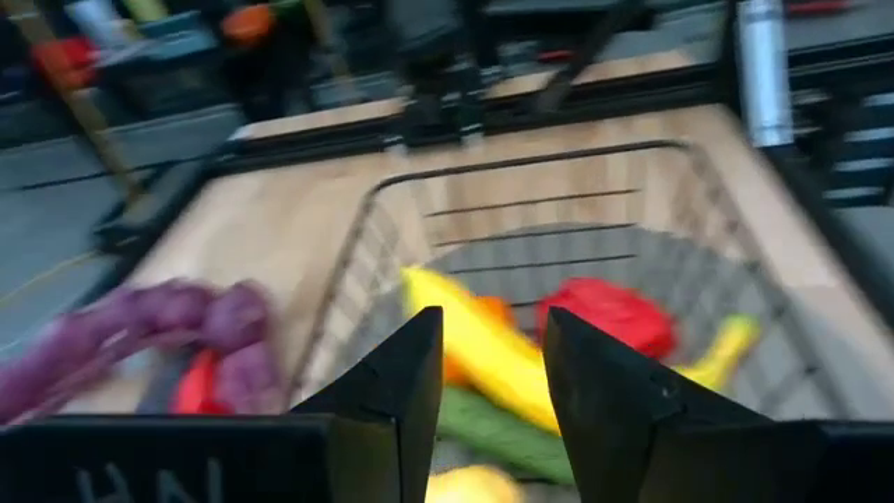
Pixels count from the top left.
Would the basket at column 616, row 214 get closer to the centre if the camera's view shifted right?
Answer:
Yes
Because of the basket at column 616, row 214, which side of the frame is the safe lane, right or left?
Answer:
Left
